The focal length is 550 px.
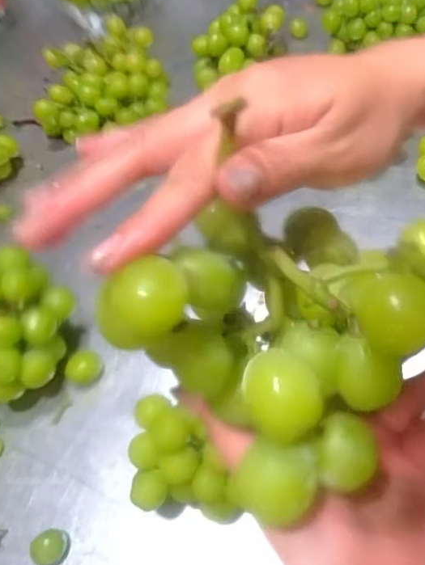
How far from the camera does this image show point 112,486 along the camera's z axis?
48.3cm

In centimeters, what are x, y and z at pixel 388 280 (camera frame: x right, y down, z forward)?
(5.5, -0.1, 16.1)

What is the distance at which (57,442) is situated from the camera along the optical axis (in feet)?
1.690

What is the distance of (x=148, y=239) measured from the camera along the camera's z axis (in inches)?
6.84

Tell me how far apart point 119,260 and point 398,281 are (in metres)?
0.085

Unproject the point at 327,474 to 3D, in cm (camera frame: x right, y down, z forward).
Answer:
(4.1, 6.6, 19.3)

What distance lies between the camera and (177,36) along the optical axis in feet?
2.777

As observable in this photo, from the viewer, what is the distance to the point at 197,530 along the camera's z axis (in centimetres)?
45.1

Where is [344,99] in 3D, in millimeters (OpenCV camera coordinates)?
(47, -66, 185)

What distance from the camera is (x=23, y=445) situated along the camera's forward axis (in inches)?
20.51

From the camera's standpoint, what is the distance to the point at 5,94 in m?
0.896

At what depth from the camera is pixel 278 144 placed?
7.04 inches

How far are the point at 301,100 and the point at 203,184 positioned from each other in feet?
0.151

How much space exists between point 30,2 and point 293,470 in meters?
0.868

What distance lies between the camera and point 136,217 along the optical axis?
17.5cm
